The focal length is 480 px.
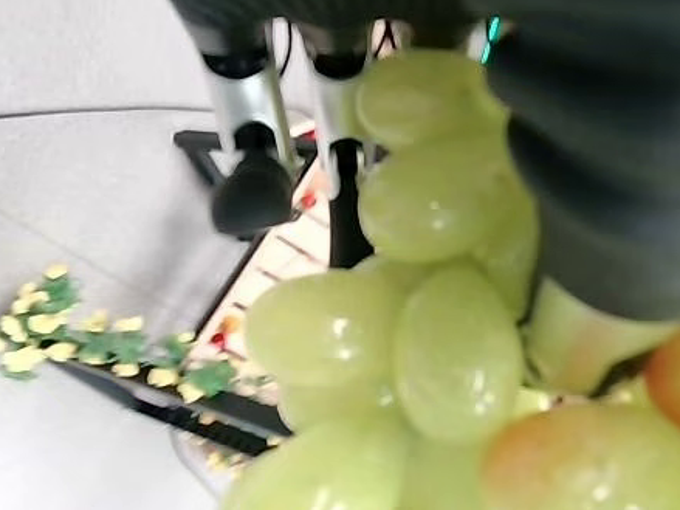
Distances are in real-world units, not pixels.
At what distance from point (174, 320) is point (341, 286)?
3.354 feet

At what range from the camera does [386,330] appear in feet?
0.282

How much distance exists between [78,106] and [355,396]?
0.849m

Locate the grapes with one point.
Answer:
(420, 423)

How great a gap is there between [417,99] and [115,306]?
3.022 feet

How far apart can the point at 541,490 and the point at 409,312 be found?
0.035 metres

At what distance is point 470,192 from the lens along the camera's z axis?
0.086m

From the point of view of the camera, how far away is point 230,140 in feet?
0.475

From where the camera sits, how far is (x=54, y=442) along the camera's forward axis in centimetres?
85.8

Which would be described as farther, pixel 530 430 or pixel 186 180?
pixel 186 180

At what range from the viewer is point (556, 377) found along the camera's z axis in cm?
7.4

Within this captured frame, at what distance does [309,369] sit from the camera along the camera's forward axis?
0.289ft

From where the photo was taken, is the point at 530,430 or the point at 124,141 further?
the point at 124,141

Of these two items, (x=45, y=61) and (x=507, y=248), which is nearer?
(x=507, y=248)

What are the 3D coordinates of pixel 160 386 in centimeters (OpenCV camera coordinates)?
(-21.4, 16.0, 60.1)

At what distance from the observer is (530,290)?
8.0 cm

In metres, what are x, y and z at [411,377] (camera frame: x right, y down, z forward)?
(0.012, 0.020, 0.077)

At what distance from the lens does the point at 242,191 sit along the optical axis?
134 millimetres
